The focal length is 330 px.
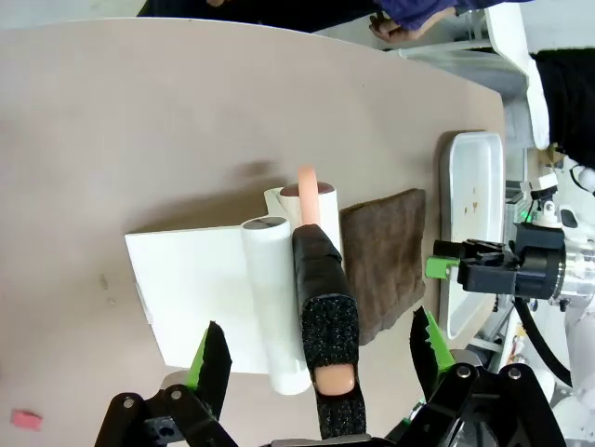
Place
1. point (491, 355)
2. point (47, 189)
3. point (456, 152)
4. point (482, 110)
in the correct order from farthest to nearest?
point (491, 355), point (482, 110), point (456, 152), point (47, 189)

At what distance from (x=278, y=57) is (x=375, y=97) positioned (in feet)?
0.455

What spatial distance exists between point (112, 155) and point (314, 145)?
0.578 feet

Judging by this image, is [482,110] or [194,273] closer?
[194,273]

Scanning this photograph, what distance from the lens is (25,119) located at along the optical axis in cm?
13.8

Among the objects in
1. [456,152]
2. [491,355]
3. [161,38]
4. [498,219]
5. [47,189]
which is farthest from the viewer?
[491,355]

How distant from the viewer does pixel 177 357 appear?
22.1 cm

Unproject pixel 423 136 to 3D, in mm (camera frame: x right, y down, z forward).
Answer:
(165, -145, 431)

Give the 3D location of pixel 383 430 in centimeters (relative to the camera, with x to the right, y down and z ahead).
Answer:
(13.5, 32.4, 50.3)

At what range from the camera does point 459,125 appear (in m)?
0.520

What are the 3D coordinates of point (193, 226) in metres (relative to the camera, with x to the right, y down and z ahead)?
(-0.079, -0.010, 0.230)

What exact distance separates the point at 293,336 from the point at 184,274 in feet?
0.250

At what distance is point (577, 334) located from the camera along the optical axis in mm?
289

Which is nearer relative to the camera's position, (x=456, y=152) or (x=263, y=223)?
(x=263, y=223)

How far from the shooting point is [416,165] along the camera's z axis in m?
0.426

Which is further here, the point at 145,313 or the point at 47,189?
the point at 145,313

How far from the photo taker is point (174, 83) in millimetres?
200

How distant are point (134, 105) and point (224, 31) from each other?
0.092 metres

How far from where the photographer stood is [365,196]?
35.9 cm

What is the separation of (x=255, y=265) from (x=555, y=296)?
1.087 ft

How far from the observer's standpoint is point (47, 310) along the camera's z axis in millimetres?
164

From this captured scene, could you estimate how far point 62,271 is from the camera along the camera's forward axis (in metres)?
0.170

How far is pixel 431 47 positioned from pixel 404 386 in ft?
4.213
